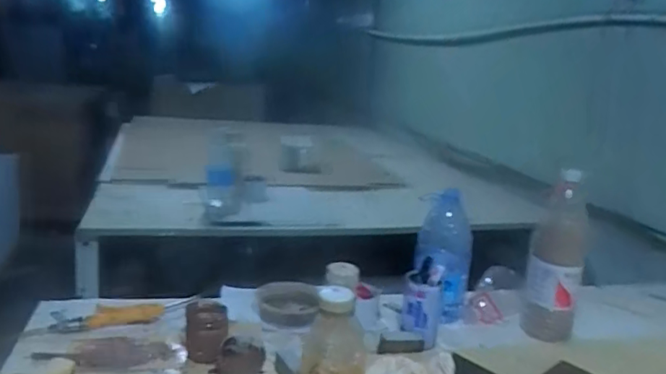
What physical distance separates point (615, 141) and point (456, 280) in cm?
85.6

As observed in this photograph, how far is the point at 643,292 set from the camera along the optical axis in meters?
1.19

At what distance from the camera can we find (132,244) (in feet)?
4.67

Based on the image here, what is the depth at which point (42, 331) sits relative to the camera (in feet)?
3.01

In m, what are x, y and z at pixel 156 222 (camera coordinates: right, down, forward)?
(-0.453, 0.090, 1.451)

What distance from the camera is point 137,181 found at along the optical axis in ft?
6.03

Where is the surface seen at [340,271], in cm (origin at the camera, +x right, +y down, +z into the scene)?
(0.9, 10.3, 69.5)

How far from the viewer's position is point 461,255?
105.3 centimetres

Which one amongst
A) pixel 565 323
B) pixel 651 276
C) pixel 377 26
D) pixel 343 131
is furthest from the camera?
pixel 377 26

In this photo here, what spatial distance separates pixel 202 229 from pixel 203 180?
0.801ft

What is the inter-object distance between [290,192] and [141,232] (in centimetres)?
46.2

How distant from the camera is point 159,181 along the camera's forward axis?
1.85m

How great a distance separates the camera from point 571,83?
1620mm

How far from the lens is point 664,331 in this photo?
3.450ft

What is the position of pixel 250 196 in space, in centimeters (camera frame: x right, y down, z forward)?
(-23.6, 2.8, 161.4)

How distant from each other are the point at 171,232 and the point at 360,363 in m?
0.96

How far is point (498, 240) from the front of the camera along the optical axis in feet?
5.04

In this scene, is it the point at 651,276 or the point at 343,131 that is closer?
the point at 651,276

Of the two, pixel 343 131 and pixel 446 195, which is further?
pixel 343 131

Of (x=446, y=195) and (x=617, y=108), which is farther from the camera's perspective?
(x=617, y=108)

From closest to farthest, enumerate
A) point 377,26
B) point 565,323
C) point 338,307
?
point 338,307
point 565,323
point 377,26

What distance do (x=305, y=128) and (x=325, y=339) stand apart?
2105mm

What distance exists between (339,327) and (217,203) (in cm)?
104.8
